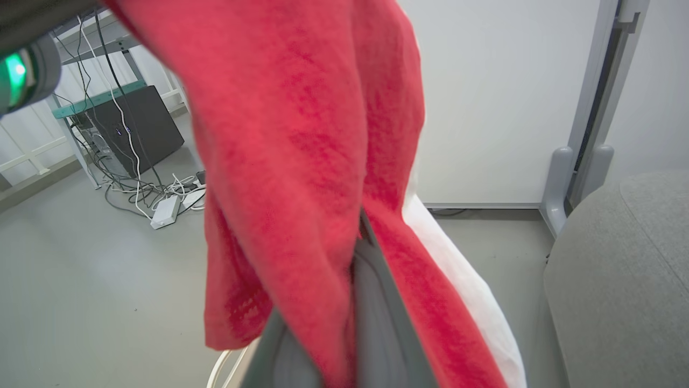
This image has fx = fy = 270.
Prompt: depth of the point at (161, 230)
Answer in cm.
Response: 109.8cm

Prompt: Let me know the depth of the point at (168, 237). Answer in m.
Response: 1.054m

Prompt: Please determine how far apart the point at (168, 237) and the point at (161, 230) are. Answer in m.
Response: 0.075m

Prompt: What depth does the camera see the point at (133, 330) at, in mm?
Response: 709mm

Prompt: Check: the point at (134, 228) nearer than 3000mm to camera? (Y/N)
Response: Y

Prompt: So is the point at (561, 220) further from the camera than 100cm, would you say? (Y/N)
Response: N

